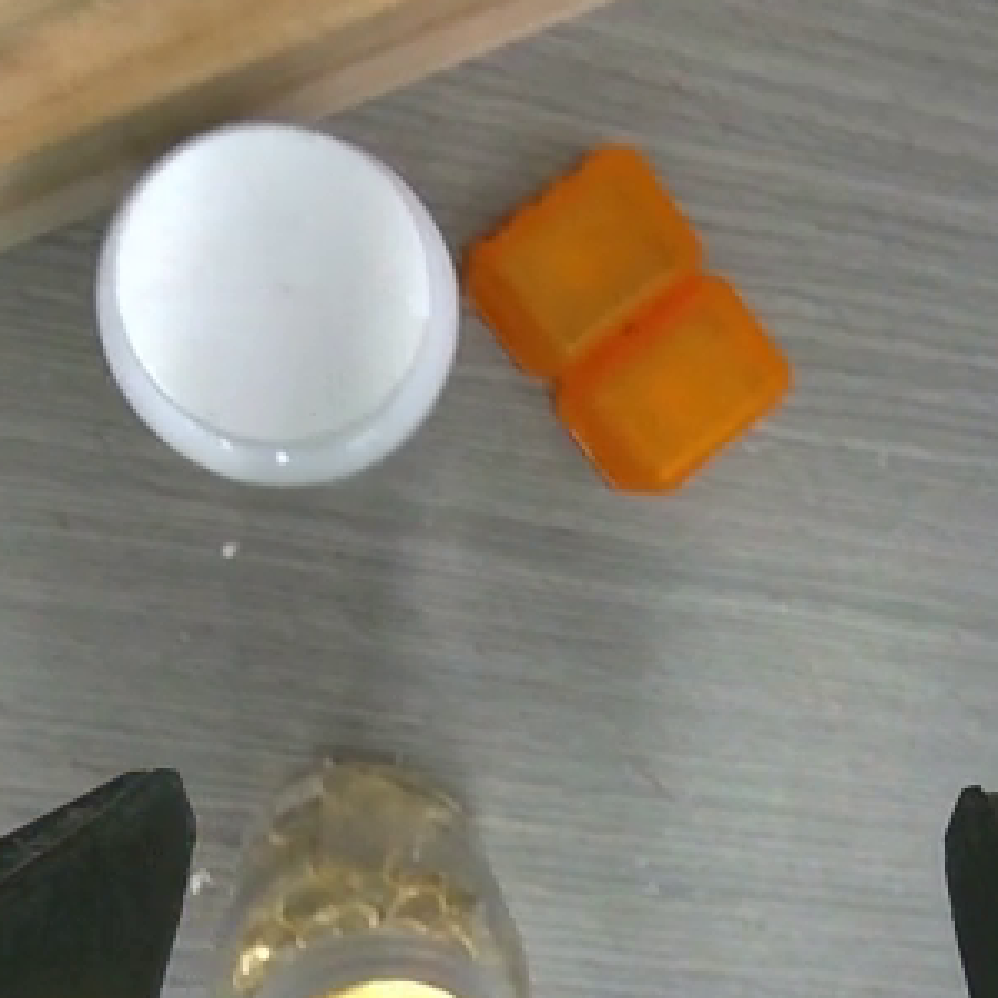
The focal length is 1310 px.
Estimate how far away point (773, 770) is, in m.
0.276
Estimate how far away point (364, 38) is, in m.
0.201
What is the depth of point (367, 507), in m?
0.251
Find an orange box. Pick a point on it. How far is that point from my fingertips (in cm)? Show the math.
Where the fingertips would meet: pixel (562, 810), depth ≈ 14.9 cm
Orange box: pixel (600, 247), depth ≈ 23.0 cm
Forward = object depth - fingertip depth = 23.0 - 14.9 = 8.1 cm
Right of the fingertips ≈ 0.5 cm
Down from the fingertips ≈ -9.0 cm
Straight-line distance = sqrt(forward^2 + right^2 + down^2) = sqrt(8.1^2 + 0.5^2 + (-9.0)^2) = 12.1 cm
